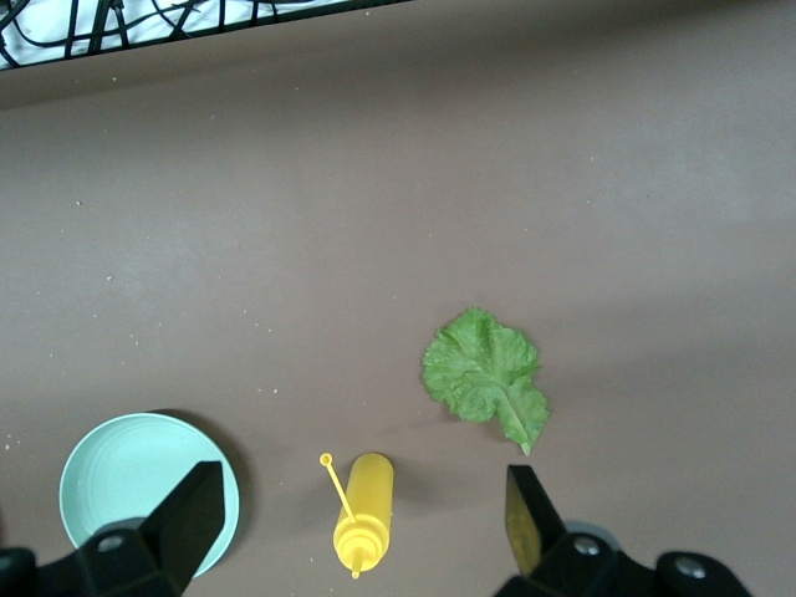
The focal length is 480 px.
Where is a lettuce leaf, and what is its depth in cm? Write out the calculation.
Pixel: (479, 363)
Edges: (433, 340), (548, 409)
Size in the image = sqrt((548 - 433)^2 + (409 - 340)^2) = 134 px
Actual size ≈ 14.8 cm
Depth = focal length * actual size / size in the image = 480 * 14.8 / 134 = 53.0 cm
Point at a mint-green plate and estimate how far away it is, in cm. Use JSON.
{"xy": [133, 459], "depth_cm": 53.9}
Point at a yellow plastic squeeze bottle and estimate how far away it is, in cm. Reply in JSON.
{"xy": [363, 522], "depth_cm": 40.3}
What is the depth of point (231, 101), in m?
0.52
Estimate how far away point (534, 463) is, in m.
0.54
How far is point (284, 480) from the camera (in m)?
0.55
